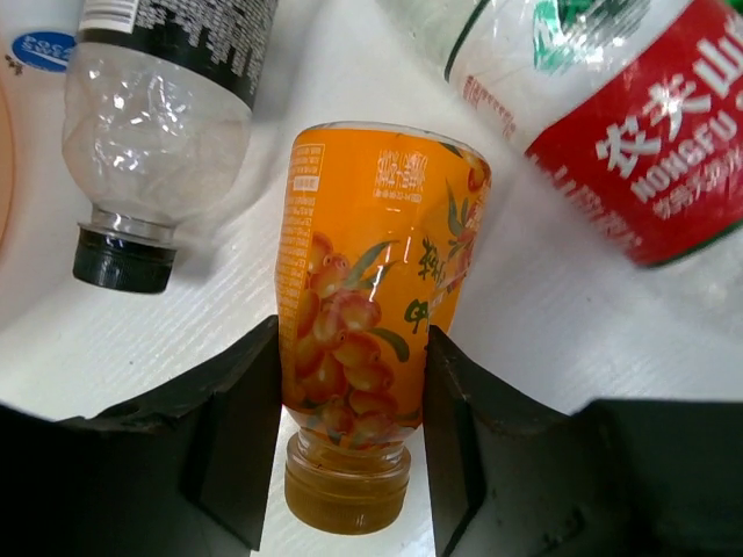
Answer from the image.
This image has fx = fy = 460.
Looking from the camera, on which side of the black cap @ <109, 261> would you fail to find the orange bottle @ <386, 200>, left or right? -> Left.
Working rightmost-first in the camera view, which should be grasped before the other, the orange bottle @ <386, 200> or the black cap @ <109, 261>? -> The orange bottle.
